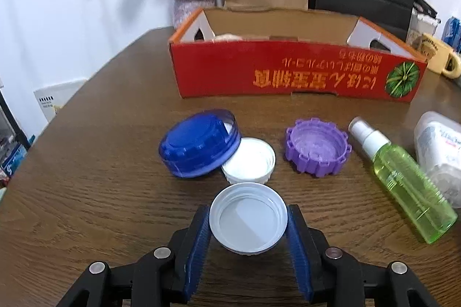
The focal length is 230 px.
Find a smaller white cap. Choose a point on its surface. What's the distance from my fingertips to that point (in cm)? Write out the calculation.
Where the fingertips would meet: at (247, 210), depth ~ 13.1 cm
Smaller white cap: at (249, 165), depth ~ 16.2 cm
Ahead = object depth - fingertip depth = 16.2 - 13.1 = 3.1 cm
Right of the fingertips ~ 0.2 cm
Down from the fingertips ~ -2.5 cm
Straight-line distance = sqrt(ahead**2 + right**2 + down**2) = sqrt(3.1**2 + 0.2**2 + (-2.5)**2) = 4.0 cm
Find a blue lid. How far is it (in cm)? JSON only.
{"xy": [200, 143], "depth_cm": 15.6}
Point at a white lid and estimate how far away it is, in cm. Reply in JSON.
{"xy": [248, 218], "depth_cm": 10.9}
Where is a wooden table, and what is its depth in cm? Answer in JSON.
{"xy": [103, 103], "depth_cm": 25.9}
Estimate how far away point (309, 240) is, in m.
0.081
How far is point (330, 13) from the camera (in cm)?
36.6
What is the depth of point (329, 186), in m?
0.167
